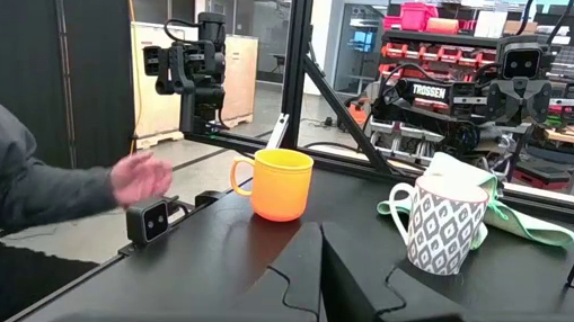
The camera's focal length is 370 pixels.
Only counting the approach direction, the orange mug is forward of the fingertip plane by fifteen inches.
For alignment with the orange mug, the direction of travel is left.
